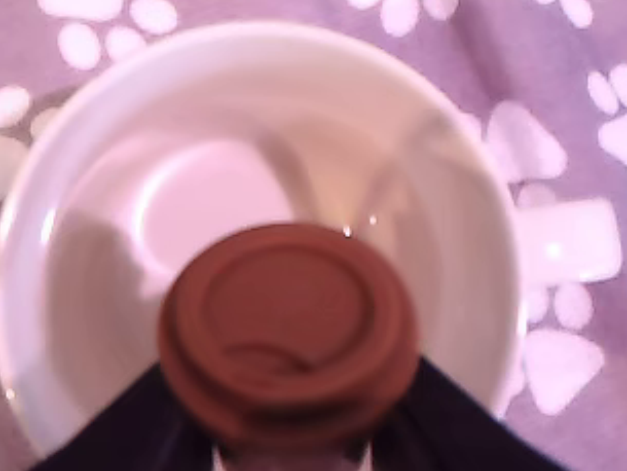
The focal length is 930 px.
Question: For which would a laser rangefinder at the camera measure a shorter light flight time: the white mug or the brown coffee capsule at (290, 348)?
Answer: The brown coffee capsule.

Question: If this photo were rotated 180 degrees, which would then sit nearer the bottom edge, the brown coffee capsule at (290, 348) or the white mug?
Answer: The white mug.

